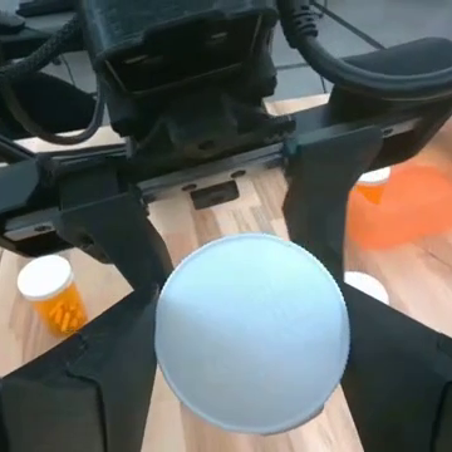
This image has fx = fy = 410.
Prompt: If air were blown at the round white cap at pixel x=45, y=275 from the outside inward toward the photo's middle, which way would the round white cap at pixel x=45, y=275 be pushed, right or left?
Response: Right.

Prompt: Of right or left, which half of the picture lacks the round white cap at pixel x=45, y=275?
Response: Right.

